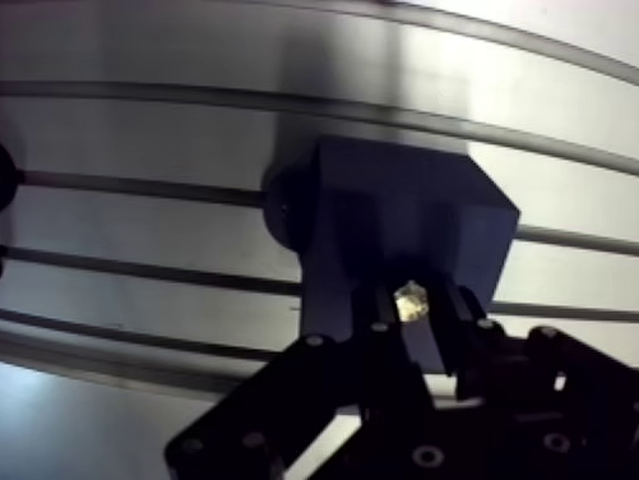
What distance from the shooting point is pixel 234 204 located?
244 millimetres

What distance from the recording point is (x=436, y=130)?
23.0 centimetres

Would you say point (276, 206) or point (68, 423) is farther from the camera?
point (68, 423)

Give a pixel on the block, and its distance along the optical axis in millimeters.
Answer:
(406, 217), 168 millimeters

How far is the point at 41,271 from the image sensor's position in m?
0.260

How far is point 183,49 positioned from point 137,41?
0.023 metres

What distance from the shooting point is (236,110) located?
22.1 cm

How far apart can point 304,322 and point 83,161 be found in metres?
0.143

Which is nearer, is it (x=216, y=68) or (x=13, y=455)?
(x=216, y=68)

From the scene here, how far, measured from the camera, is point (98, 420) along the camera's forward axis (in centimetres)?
30.0

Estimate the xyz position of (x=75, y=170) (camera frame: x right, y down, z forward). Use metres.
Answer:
(-0.127, -0.037, 0.232)

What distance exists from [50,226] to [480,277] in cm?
22.5

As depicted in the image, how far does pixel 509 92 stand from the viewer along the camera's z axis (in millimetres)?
216

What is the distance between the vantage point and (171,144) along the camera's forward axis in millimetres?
227

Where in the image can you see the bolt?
[410,300]

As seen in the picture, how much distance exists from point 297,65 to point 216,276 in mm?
123

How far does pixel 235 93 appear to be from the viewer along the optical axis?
8.79 inches

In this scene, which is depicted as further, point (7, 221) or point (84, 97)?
point (7, 221)

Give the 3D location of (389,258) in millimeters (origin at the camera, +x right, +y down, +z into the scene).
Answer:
(25, 7, 175)
